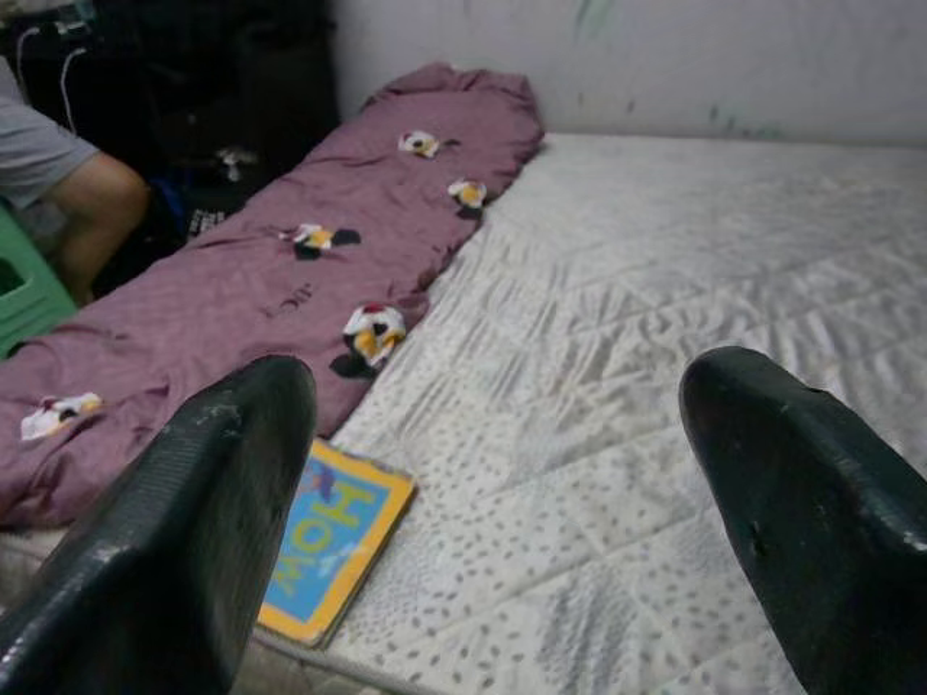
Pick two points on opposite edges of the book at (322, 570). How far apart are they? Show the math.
Real span ≈ 16.7 cm
Edges: (295, 640), (367, 460)
Span in the image = √((367 - 295)² + (640 - 460)²) = 194 px
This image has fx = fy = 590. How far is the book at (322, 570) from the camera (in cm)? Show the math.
Depth = focal length × real span / span in the image = 590 × 16.7 / 194 = 50.8 cm
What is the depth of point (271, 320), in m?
0.766
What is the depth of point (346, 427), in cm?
62.8
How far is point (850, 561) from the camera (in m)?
0.061
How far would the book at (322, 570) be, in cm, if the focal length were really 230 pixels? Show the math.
Depth = focal length × real span / span in the image = 230 × 16.7 / 194 = 19.8 cm
